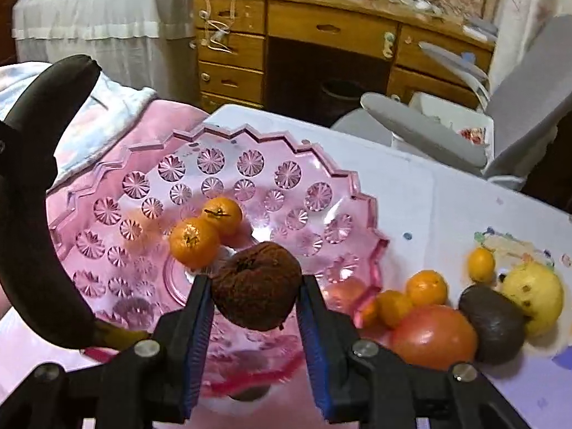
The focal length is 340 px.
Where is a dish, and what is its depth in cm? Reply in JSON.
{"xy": [297, 200], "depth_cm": 32.9}
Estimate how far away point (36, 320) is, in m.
0.13
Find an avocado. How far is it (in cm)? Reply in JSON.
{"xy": [497, 320], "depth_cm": 20.4}
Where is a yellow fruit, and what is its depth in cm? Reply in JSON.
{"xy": [530, 285], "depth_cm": 21.1}
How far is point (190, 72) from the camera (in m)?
1.51
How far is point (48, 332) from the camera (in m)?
0.13
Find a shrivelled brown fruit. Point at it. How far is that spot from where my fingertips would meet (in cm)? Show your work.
Where the fingertips would meet: at (257, 289), depth ≈ 12.9 cm
Shrivelled brown fruit: at (254, 290), depth ≈ 10.1 cm
Forward = object depth − fingertip depth = 10.1 − 12.9 = -2.8 cm
Right of the fingertips ≈ -0.1 cm
Down from the fingertips ≈ -0.8 cm
Distance = √(forward² + right² + down²) = √((-2.8)² + (-0.1)² + (-0.8)²) = 2.9 cm
